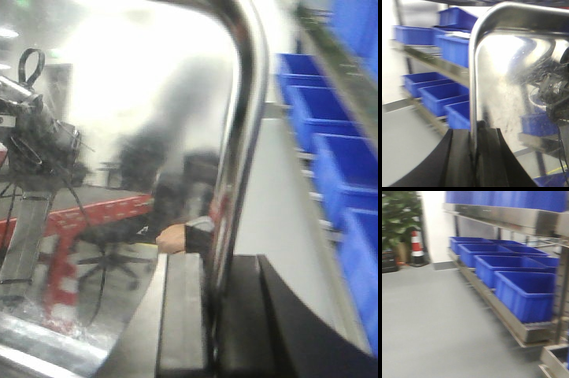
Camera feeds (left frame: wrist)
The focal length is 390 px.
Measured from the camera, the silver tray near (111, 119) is 15.7 cm away.
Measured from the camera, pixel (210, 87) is 12.6 cm away.
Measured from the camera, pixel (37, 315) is 18.6 cm away.
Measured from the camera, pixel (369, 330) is 84.6 cm away.
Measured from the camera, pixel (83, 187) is 17.1 cm away.
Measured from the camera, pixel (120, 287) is 16.7 cm away.
